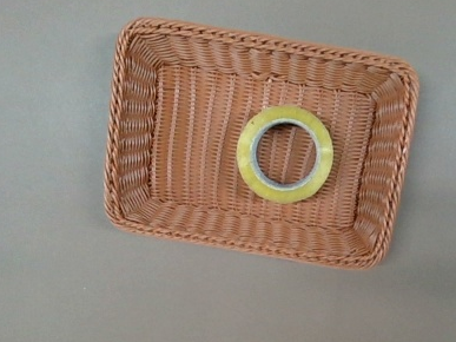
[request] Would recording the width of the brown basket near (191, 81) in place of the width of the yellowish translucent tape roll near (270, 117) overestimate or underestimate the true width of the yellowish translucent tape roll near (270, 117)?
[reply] Overestimate
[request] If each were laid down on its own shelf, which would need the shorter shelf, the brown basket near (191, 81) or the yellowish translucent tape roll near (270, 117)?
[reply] The yellowish translucent tape roll
